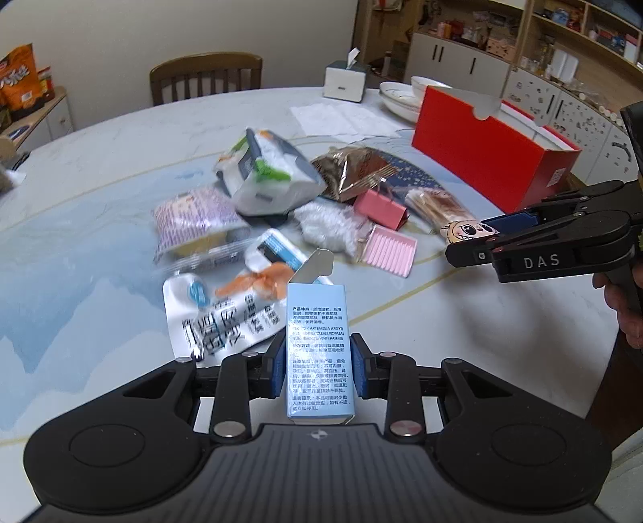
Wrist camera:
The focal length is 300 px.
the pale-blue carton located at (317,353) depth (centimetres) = 13
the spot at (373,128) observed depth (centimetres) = 47
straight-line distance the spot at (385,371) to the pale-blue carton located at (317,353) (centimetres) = 4
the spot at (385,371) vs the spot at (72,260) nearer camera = spot at (385,371)
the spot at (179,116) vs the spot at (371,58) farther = spot at (371,58)
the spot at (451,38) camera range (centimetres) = 183
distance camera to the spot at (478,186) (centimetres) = 37
